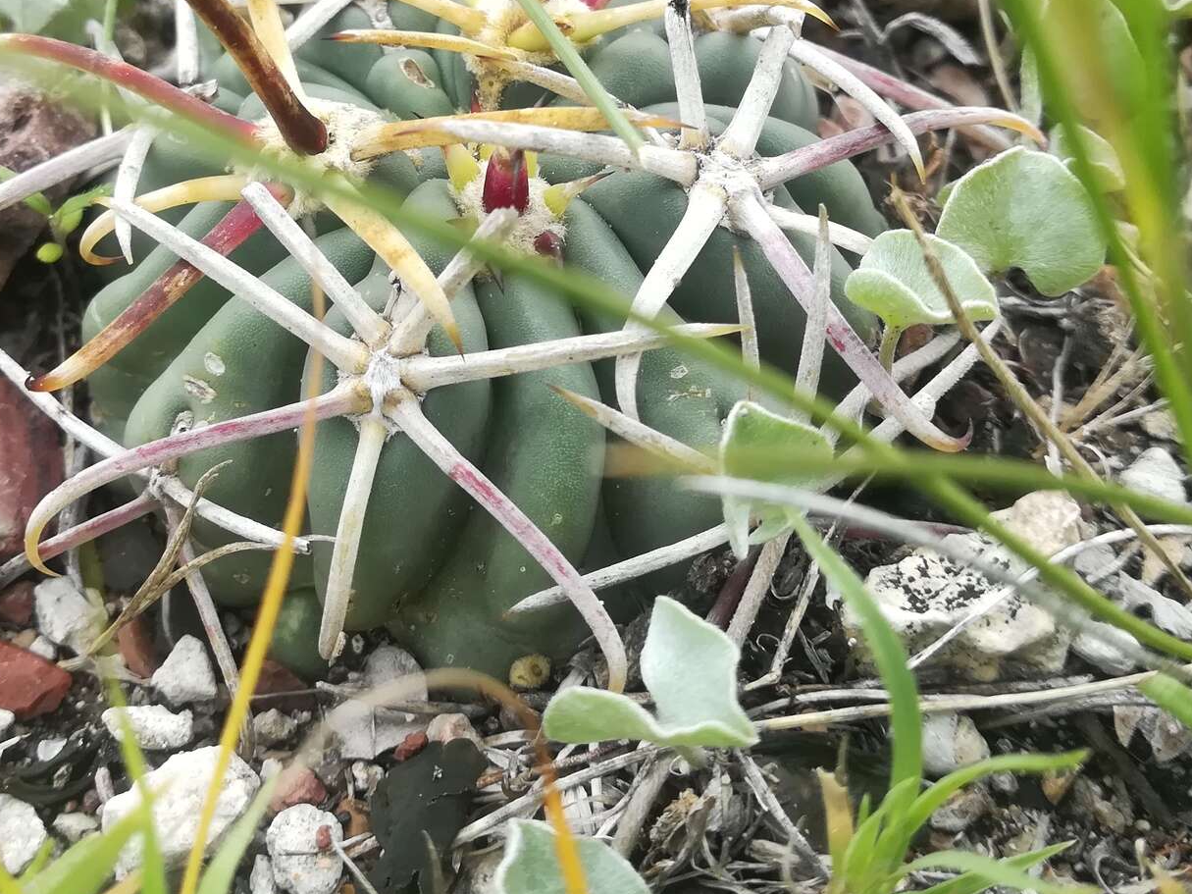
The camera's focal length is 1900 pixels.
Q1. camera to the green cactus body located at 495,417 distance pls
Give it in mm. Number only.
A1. 129

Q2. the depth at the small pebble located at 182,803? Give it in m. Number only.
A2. 0.132

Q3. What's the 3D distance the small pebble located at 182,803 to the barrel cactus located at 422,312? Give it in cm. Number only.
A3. 4.0

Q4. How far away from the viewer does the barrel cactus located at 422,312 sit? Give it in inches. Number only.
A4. 4.8

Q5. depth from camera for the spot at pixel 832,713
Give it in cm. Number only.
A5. 12.6

